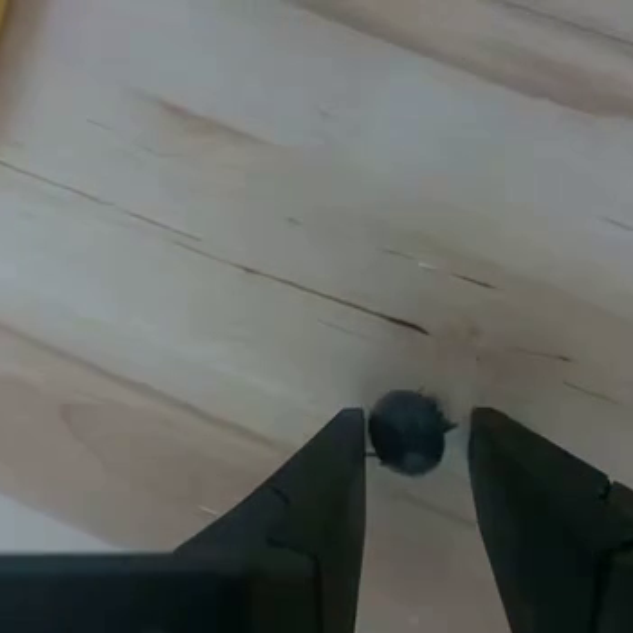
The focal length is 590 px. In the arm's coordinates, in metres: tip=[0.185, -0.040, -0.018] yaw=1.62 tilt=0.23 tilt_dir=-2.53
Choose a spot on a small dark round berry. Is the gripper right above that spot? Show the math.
Small dark round berry: at (406, 430)
Where the gripper would land: (420, 428)
Gap right in the picture ≈ -0.002 m
Gap up in the picture ≈ 0.002 m
Picture right, in the arm's axes = (cos(yaw), sin(yaw)) = (cos(1.62), sin(1.62)) = (-0.049, 0.999)
Picture up, in the arm's axes = (-sin(yaw), cos(yaw)) = (-0.999, -0.049)
Move = gap right × picture right + gap up × picture up = -0.002 × (-0.049, 0.999) + 0.002 × (-0.999, -0.049) = (-0.002, -0.002) m
New position = tip + move = (0.185, -0.040) + (-0.002, -0.002) = (0.183, -0.042) m
Length of the move = √((-0.002)² + (-0.002)²) = 0.003 m
Lined up (within 0.02 m)? 0.003 < 0.02, so yes
